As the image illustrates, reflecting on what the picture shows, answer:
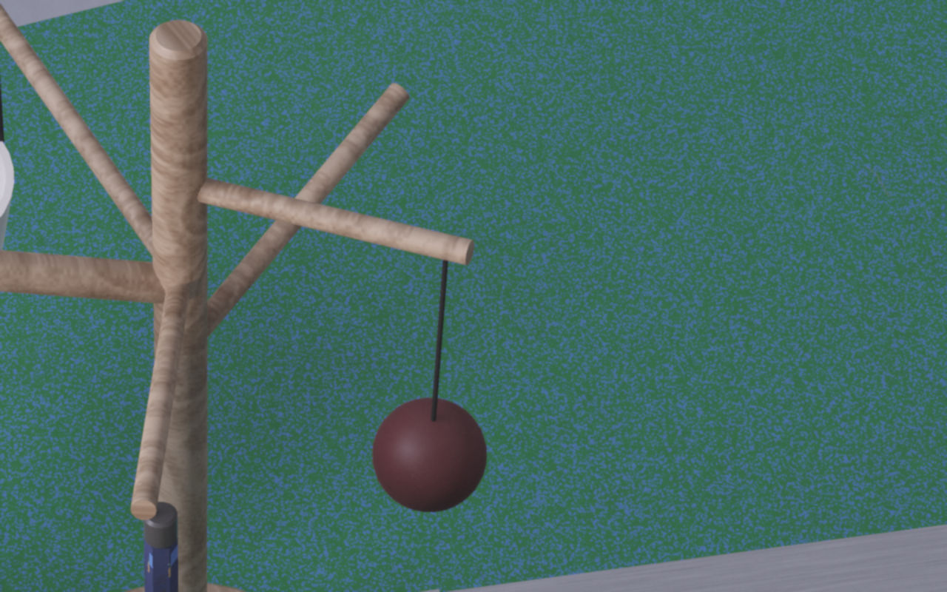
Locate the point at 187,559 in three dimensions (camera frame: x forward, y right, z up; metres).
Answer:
(1.252, -0.106, -0.097)

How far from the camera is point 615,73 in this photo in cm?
161.6

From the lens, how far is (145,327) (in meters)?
1.49

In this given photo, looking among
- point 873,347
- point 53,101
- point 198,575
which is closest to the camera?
point 53,101

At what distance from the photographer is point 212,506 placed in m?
1.42

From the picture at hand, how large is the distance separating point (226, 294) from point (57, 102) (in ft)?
0.29

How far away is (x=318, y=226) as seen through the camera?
1.10 metres

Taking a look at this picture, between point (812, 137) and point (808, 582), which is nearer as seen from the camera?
point (808, 582)

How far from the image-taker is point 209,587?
54.11 inches

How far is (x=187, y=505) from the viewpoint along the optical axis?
1229 millimetres

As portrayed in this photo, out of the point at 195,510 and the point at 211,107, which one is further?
the point at 211,107

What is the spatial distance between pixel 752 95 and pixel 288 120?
0.726ft

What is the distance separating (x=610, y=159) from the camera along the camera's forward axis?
1.58m

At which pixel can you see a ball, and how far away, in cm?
[429,455], 115.4 cm

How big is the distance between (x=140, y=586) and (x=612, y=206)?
305 mm

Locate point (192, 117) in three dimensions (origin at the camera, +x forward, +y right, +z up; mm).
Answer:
(1087, -90, 57)

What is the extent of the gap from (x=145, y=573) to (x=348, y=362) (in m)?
0.40

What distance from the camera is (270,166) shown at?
61.41 inches
